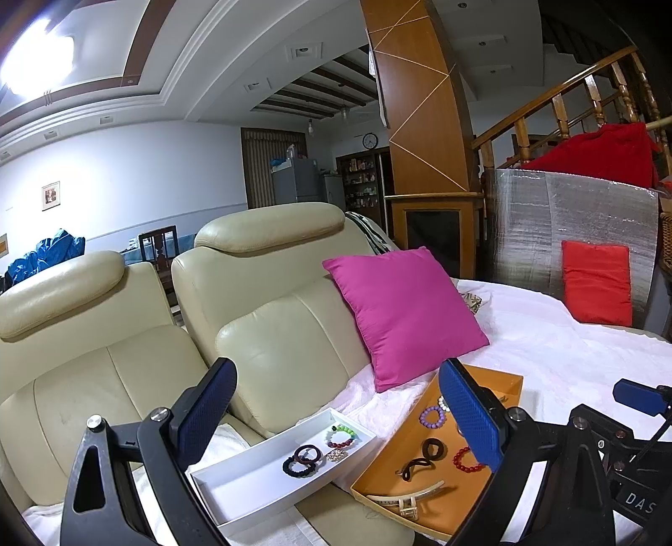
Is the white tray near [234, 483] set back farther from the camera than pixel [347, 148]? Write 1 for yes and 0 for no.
0

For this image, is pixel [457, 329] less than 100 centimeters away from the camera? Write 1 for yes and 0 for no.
1

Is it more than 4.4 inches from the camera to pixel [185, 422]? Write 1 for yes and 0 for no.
0

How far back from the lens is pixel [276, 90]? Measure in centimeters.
approximately 281.3 centimeters

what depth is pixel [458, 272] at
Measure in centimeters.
approximately 110.0 centimeters

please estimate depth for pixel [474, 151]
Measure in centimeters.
approximately 105.9 centimeters

